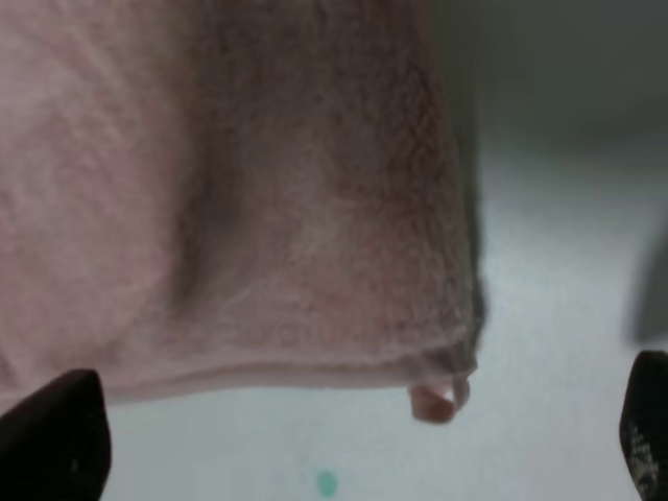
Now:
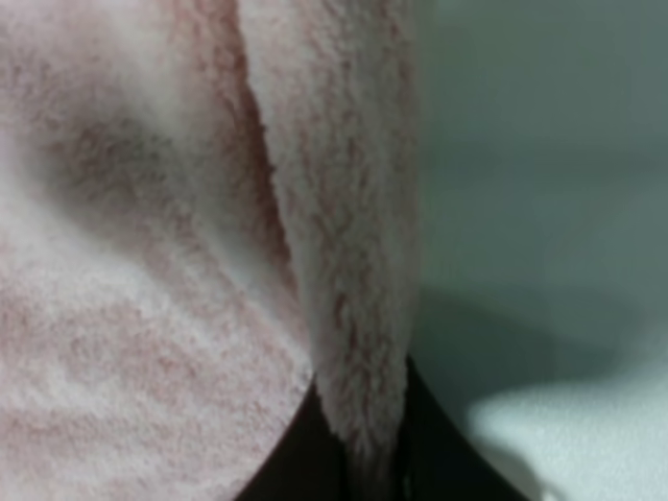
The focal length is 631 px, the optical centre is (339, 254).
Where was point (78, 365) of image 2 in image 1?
[32, 184]
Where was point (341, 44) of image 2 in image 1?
out of view
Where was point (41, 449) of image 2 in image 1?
[10, 270]
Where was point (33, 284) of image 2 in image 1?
out of view
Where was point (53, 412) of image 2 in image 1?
[16, 232]
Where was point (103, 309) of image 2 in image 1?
[46, 127]
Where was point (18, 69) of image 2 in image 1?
out of view
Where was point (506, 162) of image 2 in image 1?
out of view
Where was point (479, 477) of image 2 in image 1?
on the gripper
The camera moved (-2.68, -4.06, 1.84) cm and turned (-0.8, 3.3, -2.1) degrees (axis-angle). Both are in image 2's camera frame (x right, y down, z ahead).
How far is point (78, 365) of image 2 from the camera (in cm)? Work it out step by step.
Match in image 1: (32, 184)
Lens distortion: small
Without the rotation = (32, 184) rotated by (0.8, -3.3, 2.1) degrees = (-12, 161)
Disparity in y = 161 - 365 = -204 px
Pixels from centre = 161 - 254 = -93 px
Depth = (focal length * move down - pixels from centre * move ahead) / disparity = (631 * (-4.06) - (-93) * 1.84) / (-204) = (-2561.86 - (-171.12)) / (-204) = -2390.74 / (-204) = 11.7 cm
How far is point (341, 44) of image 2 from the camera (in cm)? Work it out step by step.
Match in image 1: out of view, so can't triangulate
Depth by eye ≈ 8.3 cm
